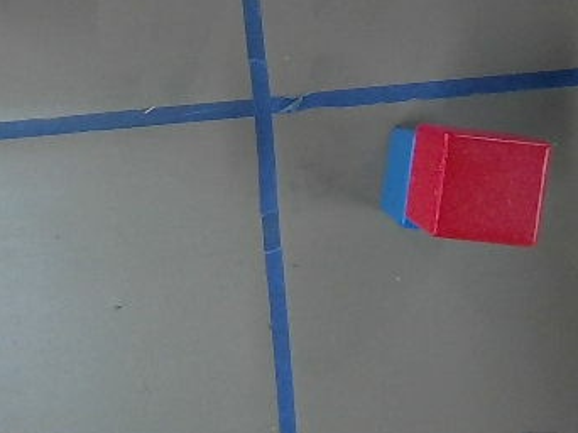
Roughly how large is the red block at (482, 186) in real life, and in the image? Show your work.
Physical size ≈ 6.0 cm
Endpoints: (411, 178), (542, 194)
Size in the image = √((542 − 411)² + (194 − 178)²) = 132 px
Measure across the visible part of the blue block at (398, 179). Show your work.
Physical size ≈ 5.4 cm
Endpoints: (398, 129), (399, 224)
Size in the image = √((399 − 398)² + (224 − 129)²) = 95 px
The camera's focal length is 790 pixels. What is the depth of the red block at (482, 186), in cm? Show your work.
Distance from the camera = focal length × physical size ÷ size in the image = 790 × 6.0 ÷ 132 = 35.9 cm
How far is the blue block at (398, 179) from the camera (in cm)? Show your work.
Distance from the camera = focal length × physical size ÷ size in the image = 790 × 5.4 ÷ 95 = 44.9 cm
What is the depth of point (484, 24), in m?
0.44
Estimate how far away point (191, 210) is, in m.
0.45
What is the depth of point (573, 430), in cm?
47.2
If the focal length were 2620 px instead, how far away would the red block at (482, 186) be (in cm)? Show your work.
Distance from the camera = focal length × physical size ÷ size in the image = 2620 × 6.0 ÷ 132 = 119.1 cm
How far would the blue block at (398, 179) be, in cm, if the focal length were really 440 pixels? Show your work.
Distance from the camera = focal length × physical size ÷ size in the image = 440 × 5.4 ÷ 95 = 25.0 cm
